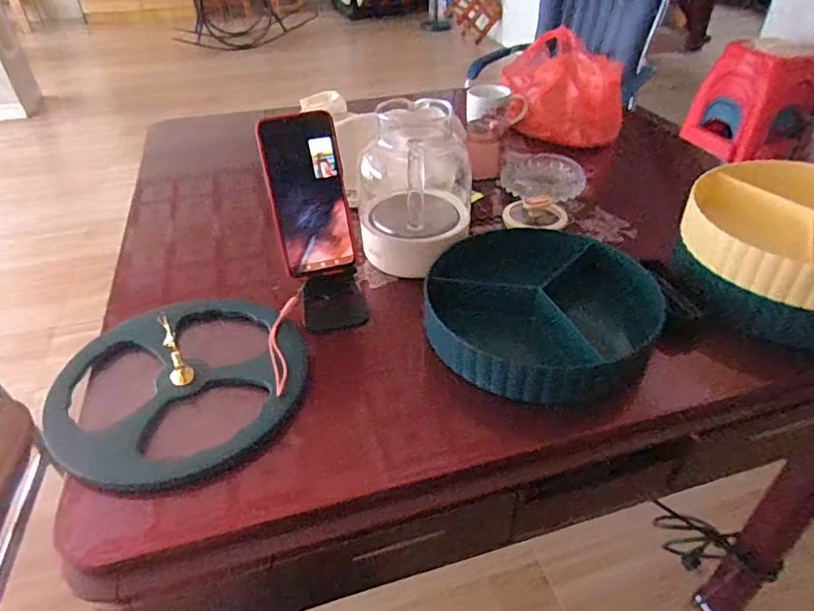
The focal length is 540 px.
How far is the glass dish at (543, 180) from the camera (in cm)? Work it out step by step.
Opposite edges: (500, 173), (586, 180)
True size ≈ 14.1 cm
Size in pixels = √((586 − 500)² + (180 − 173)²) = 86 px
Distance = focal length × true size ÷ size in pixels = 540 × 14.1 ÷ 86 = 88.5 cm
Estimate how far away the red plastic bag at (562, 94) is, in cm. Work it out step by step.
Opposite edges: (501, 82), (621, 82)
True size ≈ 23.2 cm
Size in pixels = 621 − 501 = 120 px
Distance = focal length × true size ÷ size in pixels = 540 × 23.2 ÷ 120 = 104.4 cm
